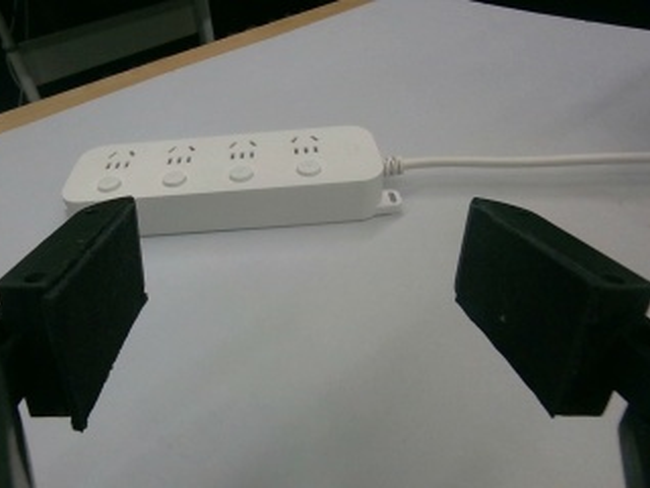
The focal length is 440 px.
Operator: please estimate depth for the white power strip at (289, 177)
Give it in inches. Just the number.
Robot: 10.6
Operator: Along its longest axis, how long is the white power strip at (289, 177) in inches? Just the number.
Robot: 7.9
